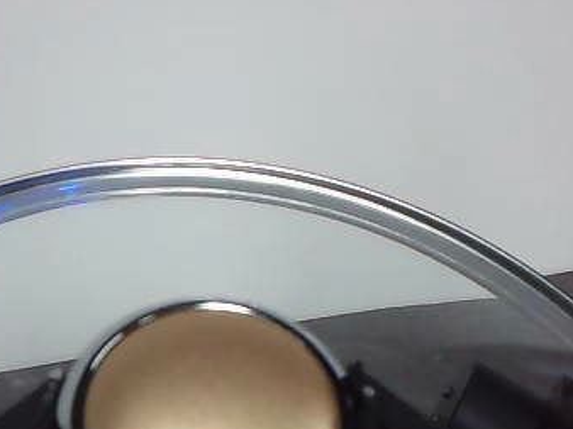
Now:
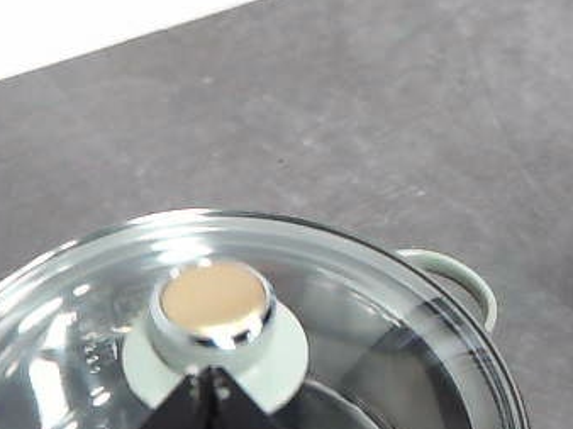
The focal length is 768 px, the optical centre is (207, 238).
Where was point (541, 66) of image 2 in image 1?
out of view
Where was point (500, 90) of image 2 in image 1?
out of view
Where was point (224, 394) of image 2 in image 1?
on the gripper
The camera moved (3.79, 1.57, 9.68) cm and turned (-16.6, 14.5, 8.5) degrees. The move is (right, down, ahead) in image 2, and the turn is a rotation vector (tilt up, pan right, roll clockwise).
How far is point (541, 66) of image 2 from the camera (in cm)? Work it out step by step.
Same point in image 1: out of view, so can't triangulate
Estimated depth: about 76.4 cm
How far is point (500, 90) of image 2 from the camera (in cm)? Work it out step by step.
Same point in image 1: out of view, so can't triangulate
Estimated depth: about 73.4 cm
